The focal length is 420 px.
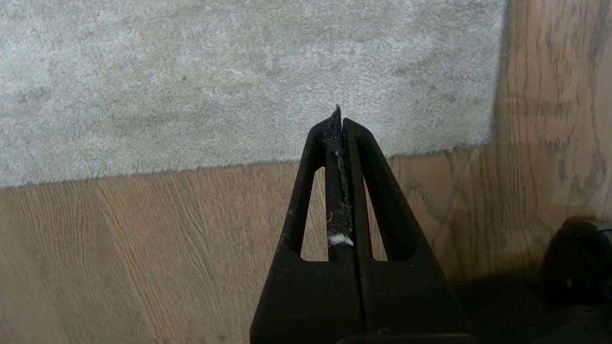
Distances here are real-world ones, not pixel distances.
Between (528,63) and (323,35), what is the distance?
0.732 ft

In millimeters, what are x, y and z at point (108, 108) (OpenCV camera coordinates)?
(-223, -72, 466)

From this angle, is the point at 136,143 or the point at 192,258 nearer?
the point at 136,143

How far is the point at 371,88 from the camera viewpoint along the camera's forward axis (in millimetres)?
445

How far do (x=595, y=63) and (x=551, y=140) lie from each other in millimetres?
93

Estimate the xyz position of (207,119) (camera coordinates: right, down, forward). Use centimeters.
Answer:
(-11.0, -5.9, 46.8)

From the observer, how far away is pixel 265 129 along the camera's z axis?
1.548ft

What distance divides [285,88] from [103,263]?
14.30 inches

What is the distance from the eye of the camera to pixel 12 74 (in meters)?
0.45

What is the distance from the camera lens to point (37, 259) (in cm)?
59.1

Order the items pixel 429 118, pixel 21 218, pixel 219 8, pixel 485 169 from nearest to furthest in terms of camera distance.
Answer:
pixel 219 8
pixel 429 118
pixel 485 169
pixel 21 218

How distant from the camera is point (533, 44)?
17.07 inches

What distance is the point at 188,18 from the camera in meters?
0.42

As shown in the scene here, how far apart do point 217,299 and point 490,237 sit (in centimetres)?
38.1

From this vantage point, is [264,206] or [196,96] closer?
[196,96]

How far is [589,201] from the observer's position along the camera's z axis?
51.5 centimetres

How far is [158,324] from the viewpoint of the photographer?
63.1 cm

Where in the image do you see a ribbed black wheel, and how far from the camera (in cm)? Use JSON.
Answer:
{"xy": [611, 265], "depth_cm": 43.6}
